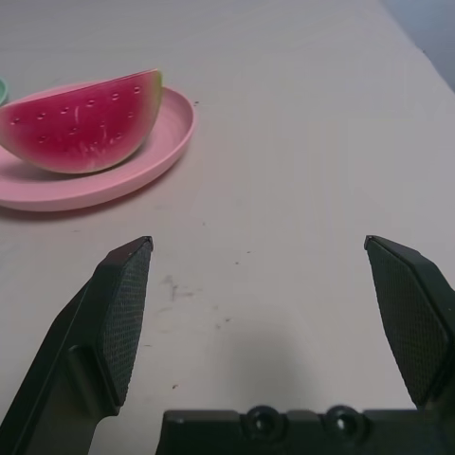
**Along the camera axes (x right, y down, z forward), how far is the watermelon wedge from the camera in each direction? Give signed values in cm.**
(-9.9, -6.7, 25.7)

